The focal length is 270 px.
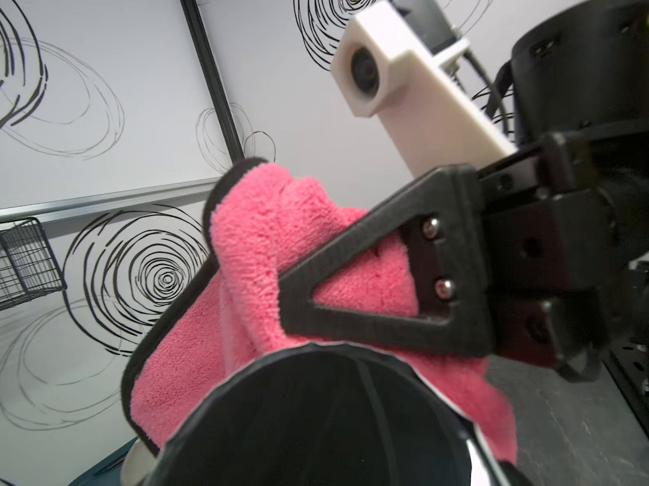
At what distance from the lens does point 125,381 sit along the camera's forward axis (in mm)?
117

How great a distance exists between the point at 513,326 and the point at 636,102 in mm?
114

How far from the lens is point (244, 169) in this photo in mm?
91

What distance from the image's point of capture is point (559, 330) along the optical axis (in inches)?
3.16

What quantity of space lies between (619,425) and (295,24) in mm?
870

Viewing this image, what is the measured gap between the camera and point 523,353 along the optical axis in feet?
0.29

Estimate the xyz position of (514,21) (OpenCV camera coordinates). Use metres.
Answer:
(0.342, -0.372, 0.481)

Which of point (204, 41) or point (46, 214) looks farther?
point (204, 41)

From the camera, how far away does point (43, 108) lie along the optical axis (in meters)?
0.49

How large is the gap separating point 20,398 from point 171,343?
1.769ft

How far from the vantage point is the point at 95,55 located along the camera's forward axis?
0.56 metres

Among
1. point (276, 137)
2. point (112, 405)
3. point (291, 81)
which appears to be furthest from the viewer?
point (276, 137)

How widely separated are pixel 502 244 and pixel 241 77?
853 mm

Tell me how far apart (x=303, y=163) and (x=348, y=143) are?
14.1 cm

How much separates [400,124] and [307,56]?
2.157 ft

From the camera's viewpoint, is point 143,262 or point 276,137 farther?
point 276,137

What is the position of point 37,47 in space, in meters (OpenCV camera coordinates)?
(-0.503, -0.323, 0.491)

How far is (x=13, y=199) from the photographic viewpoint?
43.9 centimetres

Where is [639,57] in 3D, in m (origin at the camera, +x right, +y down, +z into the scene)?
(0.135, -0.075, 0.114)

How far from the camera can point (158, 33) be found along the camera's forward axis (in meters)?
0.69

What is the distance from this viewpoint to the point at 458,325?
9.4 centimetres

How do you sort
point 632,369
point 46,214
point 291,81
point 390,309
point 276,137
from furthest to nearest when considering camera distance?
point 276,137, point 291,81, point 46,214, point 632,369, point 390,309
